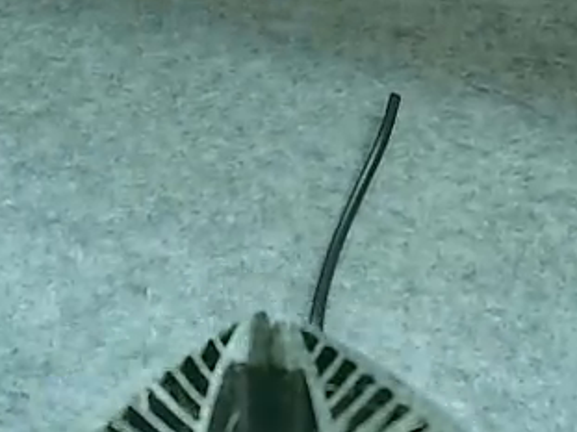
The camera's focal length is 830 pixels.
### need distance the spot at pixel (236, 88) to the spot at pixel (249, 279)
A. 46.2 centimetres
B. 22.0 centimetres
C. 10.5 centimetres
C. 10.5 centimetres

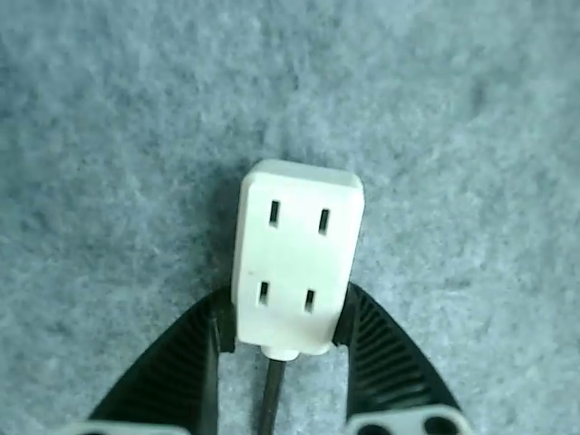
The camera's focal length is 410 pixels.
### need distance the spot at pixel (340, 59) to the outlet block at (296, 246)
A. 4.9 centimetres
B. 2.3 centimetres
A. 4.9 centimetres

